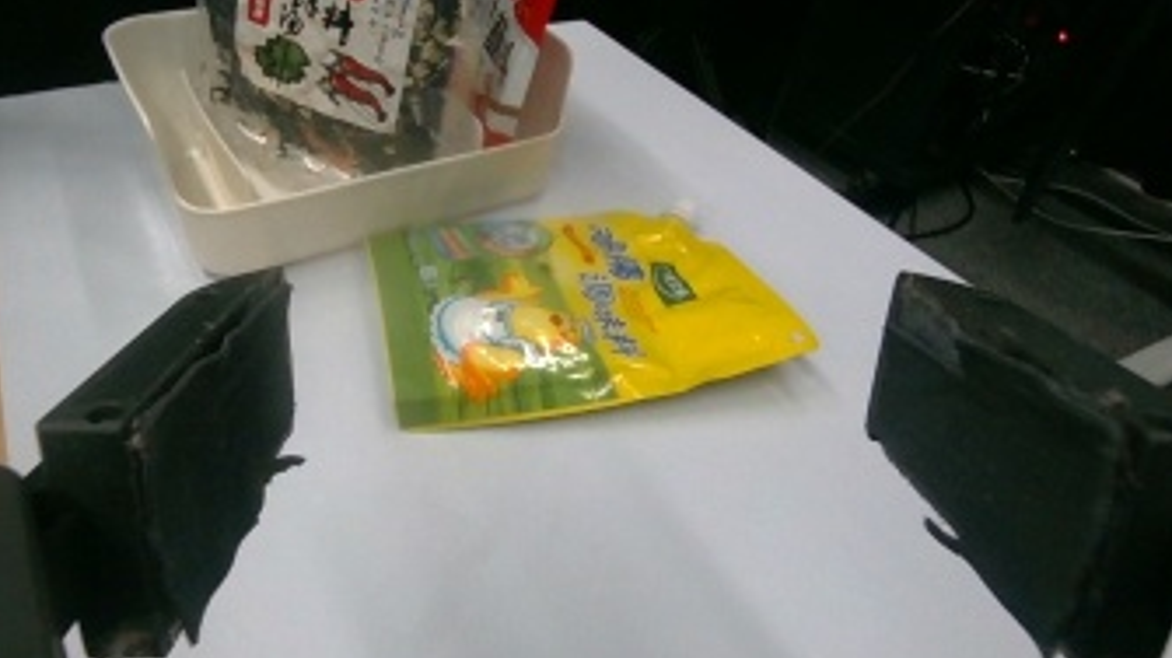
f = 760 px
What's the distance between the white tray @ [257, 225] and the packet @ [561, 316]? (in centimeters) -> 15.6 centimeters
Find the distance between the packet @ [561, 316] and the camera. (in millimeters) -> 366 millimeters
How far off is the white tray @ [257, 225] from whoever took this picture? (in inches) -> 14.7 inches
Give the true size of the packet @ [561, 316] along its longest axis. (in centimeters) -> 19.7 centimeters
